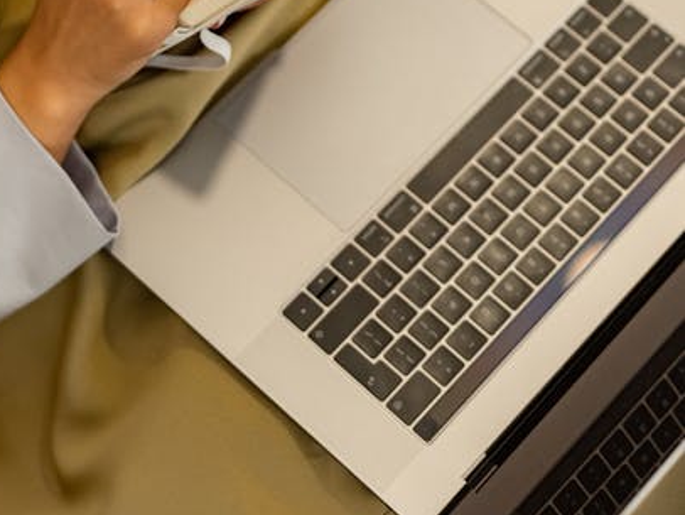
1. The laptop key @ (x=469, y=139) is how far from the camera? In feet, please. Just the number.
4.2
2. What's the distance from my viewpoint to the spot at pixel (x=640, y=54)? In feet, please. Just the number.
4.2
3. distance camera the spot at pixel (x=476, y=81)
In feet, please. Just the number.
4.2
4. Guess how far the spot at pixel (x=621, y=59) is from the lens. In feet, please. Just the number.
4.2
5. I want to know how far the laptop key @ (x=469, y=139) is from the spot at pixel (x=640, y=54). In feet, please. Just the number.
0.4
